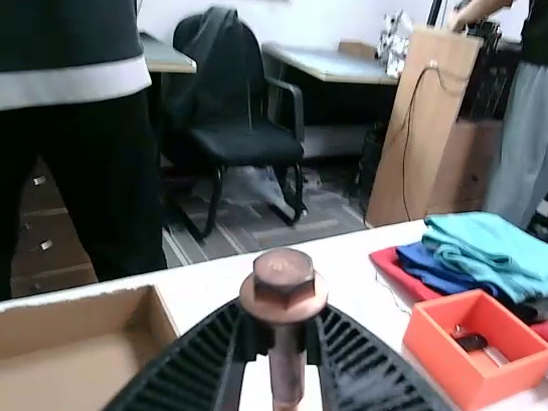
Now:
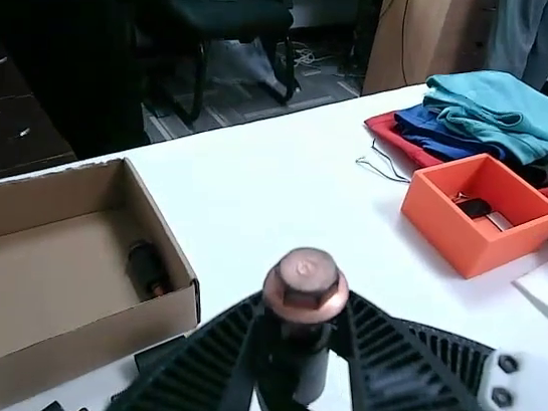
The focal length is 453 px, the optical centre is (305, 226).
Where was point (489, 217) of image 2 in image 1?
[486, 352]
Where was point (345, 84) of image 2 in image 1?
[349, 209]
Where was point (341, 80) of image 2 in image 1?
[346, 205]
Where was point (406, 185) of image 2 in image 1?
[407, 317]
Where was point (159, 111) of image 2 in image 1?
[172, 226]
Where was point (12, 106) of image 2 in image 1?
[41, 220]
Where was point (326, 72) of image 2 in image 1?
[332, 197]
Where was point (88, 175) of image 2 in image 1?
[120, 300]
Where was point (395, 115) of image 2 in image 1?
[396, 250]
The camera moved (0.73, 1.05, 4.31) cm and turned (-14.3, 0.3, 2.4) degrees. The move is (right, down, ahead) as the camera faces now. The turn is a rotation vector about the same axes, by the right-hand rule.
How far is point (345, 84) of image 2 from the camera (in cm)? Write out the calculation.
Match in image 1: (349, 209)
Lens distortion: small
Corrected for the turn = (349, 209) rotated by (14.3, -0.3, -2.4) degrees = (345, 90)
Disparity in y = 90 - 84 = 6 px, too small to triangulate
Estimated depth ≈ 214.2 cm
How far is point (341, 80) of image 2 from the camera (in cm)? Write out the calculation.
Match in image 1: (346, 205)
Lens distortion: small
Corrected for the turn = (346, 205) rotated by (14.3, -0.3, -2.4) degrees = (342, 86)
Disparity in y = 86 - 80 = 6 px, too small to triangulate
Estimated depth ≈ 217.1 cm
